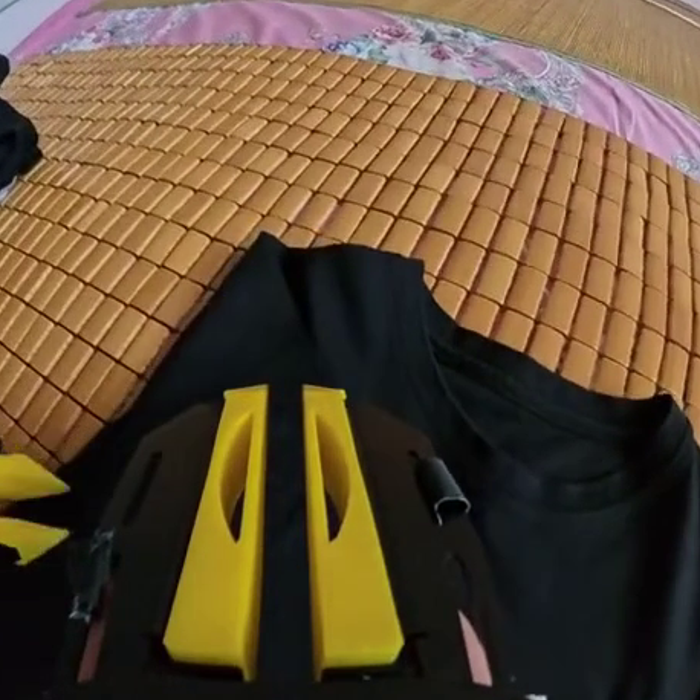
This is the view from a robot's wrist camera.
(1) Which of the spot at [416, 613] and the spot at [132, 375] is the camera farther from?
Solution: spot at [132, 375]
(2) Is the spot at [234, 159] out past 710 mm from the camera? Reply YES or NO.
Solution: NO
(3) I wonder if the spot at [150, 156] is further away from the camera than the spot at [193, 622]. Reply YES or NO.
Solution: YES
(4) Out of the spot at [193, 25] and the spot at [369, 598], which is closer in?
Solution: spot at [369, 598]
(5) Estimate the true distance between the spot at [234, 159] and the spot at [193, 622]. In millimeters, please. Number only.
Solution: 365
